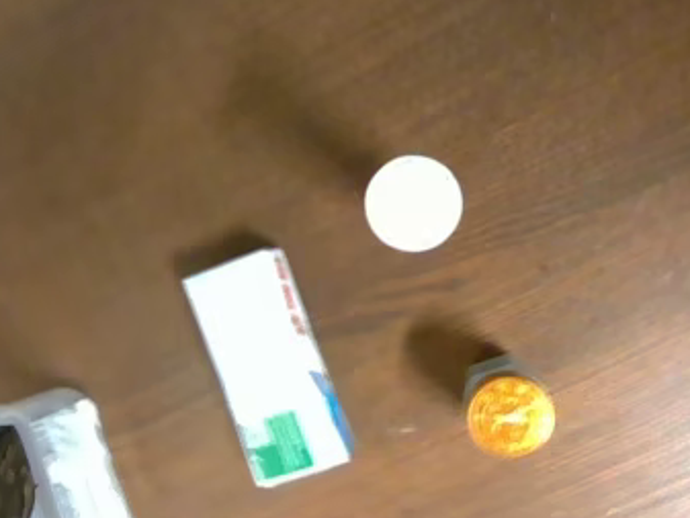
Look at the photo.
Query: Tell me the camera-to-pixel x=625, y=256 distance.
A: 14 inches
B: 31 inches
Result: A
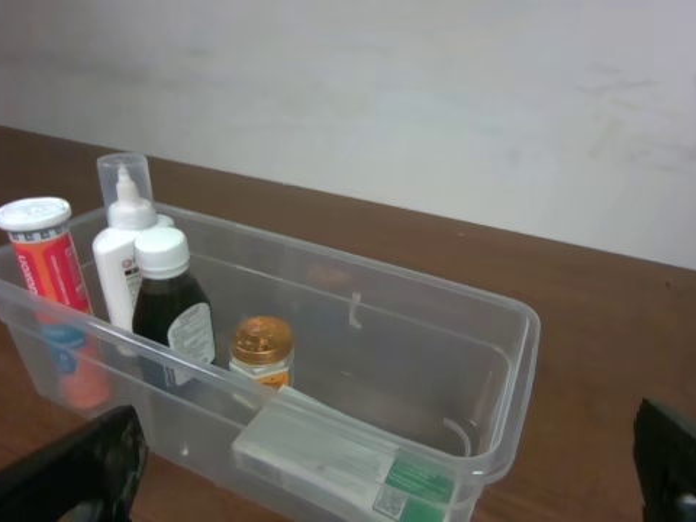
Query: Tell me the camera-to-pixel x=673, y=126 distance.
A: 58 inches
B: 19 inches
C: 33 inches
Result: B
